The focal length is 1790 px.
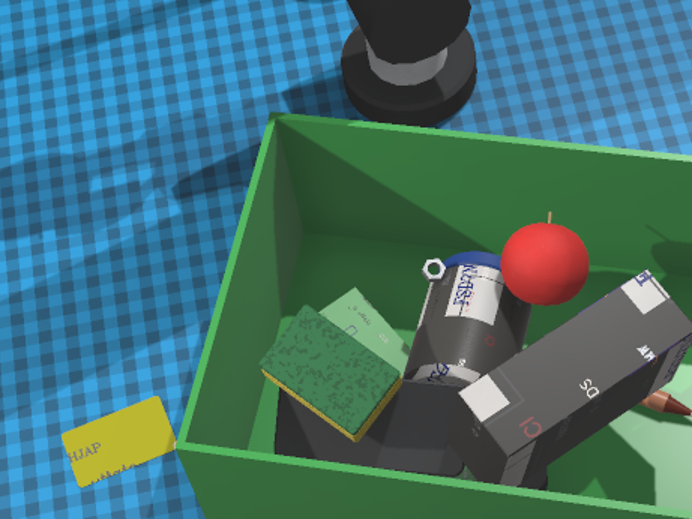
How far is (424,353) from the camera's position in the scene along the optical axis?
136.0cm

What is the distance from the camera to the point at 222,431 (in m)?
1.376

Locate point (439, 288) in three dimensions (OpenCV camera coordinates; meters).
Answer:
(0.073, 0.023, 1.405)

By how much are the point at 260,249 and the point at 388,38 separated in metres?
0.222

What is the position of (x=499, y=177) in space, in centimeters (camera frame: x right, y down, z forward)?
(12.3, -6.6, 143.0)

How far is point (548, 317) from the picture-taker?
4.890 ft

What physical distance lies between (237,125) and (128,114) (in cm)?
10.5

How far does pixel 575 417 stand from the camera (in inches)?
49.71

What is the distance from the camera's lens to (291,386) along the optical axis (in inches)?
51.48

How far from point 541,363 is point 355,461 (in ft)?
0.566

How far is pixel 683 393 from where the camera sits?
4.720 feet

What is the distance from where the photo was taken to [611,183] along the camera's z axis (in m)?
1.404

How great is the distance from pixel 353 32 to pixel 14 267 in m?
0.371

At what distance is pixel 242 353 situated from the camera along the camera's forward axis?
1.406m
